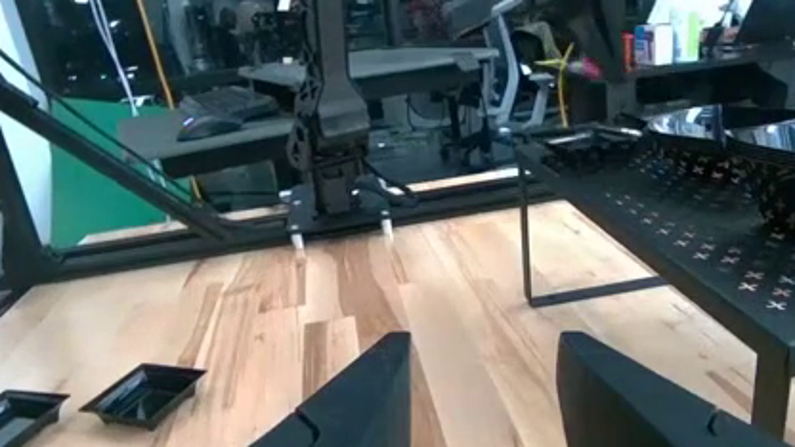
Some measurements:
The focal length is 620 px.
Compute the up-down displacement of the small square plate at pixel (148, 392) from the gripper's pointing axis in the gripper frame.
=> 0.197m down
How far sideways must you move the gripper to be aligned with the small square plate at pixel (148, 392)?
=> 0.225m to the left
